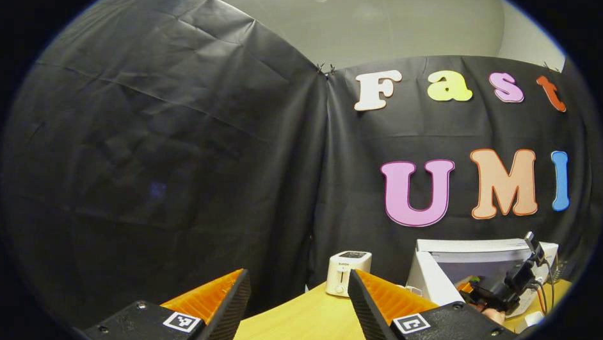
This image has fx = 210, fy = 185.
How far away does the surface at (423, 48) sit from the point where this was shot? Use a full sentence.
From the lens, the surface at (423, 48) is about 94.0 centimeters away.
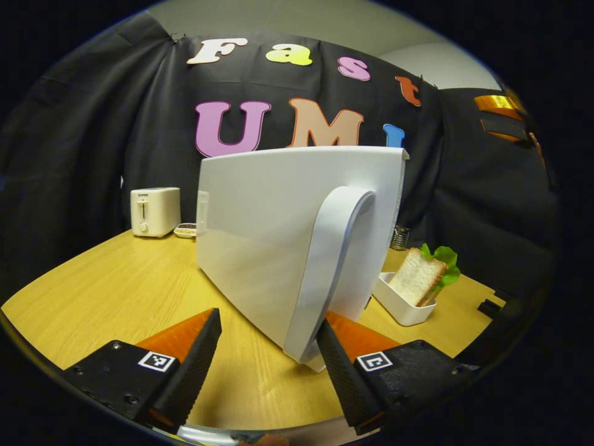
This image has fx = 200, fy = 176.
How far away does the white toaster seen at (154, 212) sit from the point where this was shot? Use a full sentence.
From the lens, the white toaster seen at (154, 212) is about 47.2 centimeters away.
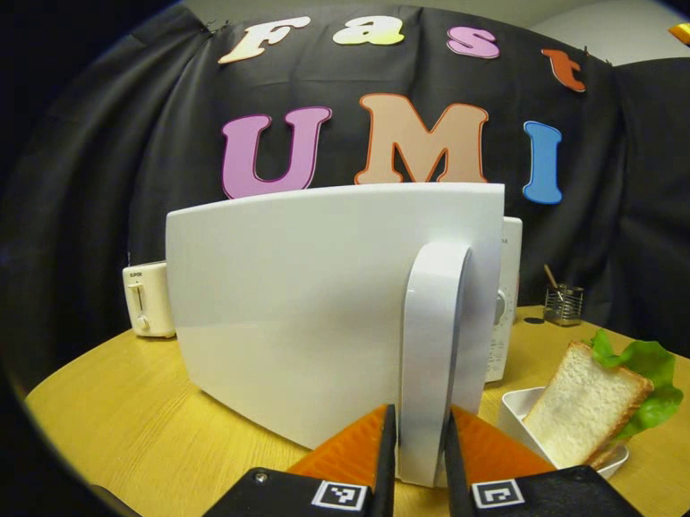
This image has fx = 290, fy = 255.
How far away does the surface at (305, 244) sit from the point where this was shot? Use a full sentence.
From the lens, the surface at (305, 244) is about 15.1 centimeters away.
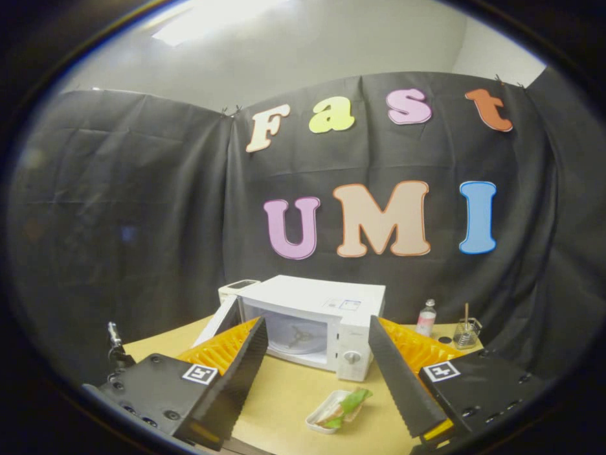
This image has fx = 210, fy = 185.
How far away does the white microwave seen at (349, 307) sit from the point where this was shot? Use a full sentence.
From the lens, the white microwave seen at (349, 307) is about 47.4 centimeters away.
